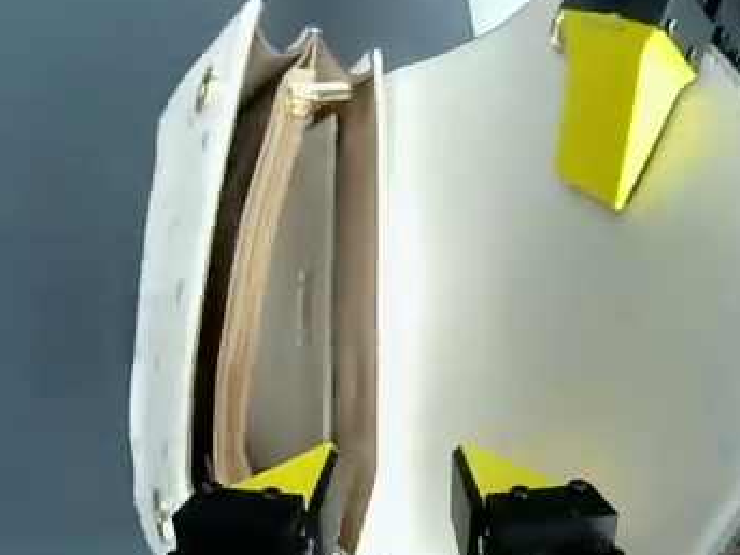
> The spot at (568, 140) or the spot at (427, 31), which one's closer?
The spot at (568, 140), it seems.
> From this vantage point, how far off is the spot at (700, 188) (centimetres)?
Depth: 7.6 cm.
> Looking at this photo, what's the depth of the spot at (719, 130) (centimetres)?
Close to 7.2 cm.
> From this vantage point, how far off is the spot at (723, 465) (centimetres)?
Approximately 6.3 cm.
